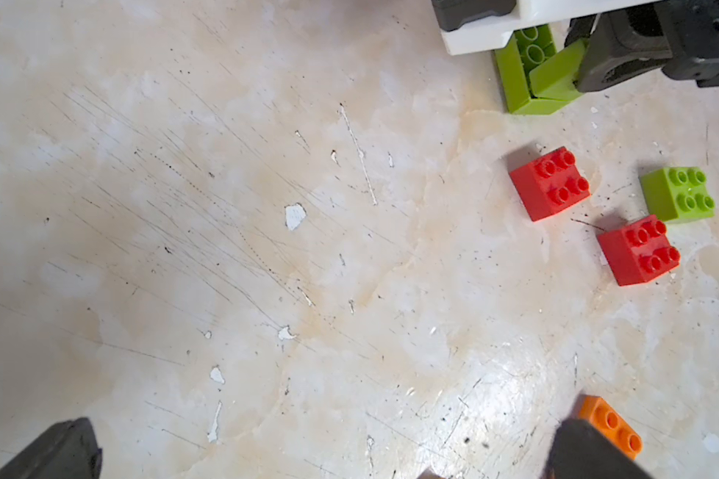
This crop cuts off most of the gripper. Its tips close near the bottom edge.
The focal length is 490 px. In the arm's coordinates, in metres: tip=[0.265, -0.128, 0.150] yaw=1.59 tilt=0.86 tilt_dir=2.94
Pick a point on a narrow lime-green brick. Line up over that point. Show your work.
Narrow lime-green brick: pixel (673, 187)
Going straight down, the gripper lands at: (234, 405)
Offset right in the picture: about 0.269 m
Offset up in the picture: about 0.116 m
Picture right, in the arm's axes = (cos(yaw), sin(yaw)) = (cos(1.59), sin(1.59)) = (-0.019, 1.000)
Picture up, in the arm's axes = (-sin(yaw), cos(yaw)) = (-1.000, -0.019)
Move = offset right * picture right + offset up * picture up = 0.269 * (-0.019, 1.000) + 0.116 * (-1.000, -0.019) = (-0.121, 0.267) m
Goal = tip + move = (0.265, -0.128) + (-0.121, 0.267) = (0.144, 0.139) m
Distance to move = sqrt((-0.121)^2 + 0.267^2) = 0.293 m
Lined up before moving (within 0.02 m)? 0.293 >= 0.02, so no
